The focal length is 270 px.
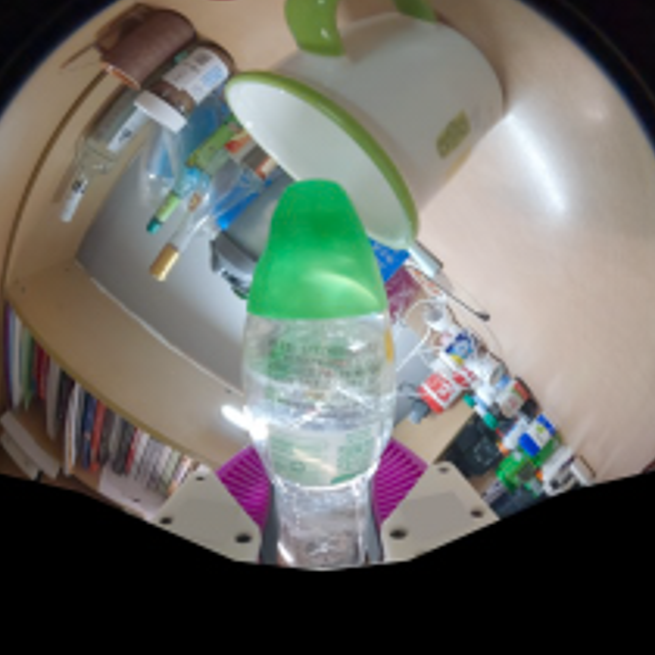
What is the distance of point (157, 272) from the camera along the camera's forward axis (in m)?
0.313

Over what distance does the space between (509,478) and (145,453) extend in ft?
2.525

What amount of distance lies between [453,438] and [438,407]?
9.9 cm

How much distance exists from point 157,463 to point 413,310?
0.634 meters

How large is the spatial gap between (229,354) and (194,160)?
50.9 cm

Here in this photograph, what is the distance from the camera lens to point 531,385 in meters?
0.395

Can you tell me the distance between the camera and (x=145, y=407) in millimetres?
334

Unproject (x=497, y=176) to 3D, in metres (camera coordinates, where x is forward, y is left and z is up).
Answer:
(0.127, -0.109, 0.095)

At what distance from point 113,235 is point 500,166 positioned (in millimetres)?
771

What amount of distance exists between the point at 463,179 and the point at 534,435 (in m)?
0.538

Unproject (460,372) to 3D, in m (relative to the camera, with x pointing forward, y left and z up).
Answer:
(0.604, -0.323, -0.111)

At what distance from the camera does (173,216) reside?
0.537 m

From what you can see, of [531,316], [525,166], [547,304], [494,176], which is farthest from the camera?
[531,316]

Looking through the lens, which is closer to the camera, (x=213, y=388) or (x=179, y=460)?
(x=179, y=460)

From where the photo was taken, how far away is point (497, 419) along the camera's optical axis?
447 mm

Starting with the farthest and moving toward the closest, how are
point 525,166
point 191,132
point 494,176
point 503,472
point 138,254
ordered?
point 138,254
point 503,472
point 191,132
point 494,176
point 525,166

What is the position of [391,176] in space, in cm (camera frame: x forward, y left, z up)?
(6.0, -1.6, 3.8)

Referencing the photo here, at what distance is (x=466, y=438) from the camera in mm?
720

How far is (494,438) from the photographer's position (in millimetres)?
559

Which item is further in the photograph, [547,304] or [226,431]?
[226,431]

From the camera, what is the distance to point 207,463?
1.144ft

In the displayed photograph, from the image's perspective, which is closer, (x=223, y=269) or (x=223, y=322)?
(x=223, y=269)

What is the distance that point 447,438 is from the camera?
24.47 inches
